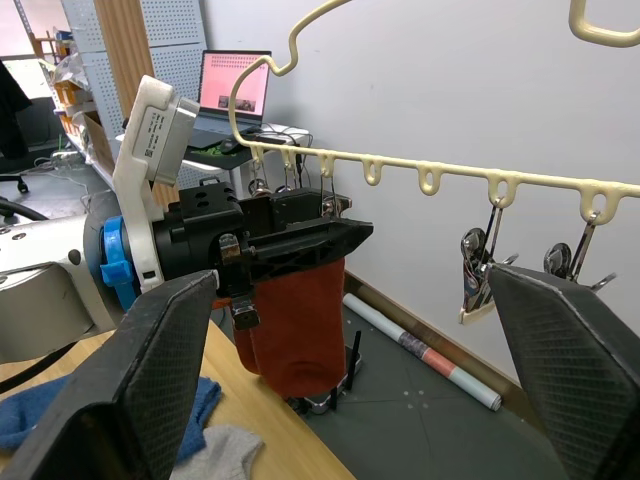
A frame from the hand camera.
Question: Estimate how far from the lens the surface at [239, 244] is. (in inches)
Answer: 7.2 inches.

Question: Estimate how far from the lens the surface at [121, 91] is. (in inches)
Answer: 17.2 inches.

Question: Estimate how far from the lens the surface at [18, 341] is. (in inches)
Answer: 6.6 inches.

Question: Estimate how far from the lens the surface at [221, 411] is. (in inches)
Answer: 14.9 inches.

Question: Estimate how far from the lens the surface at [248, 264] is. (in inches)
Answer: 7.2 inches.

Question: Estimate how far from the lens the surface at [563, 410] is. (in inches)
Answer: 2.9 inches.

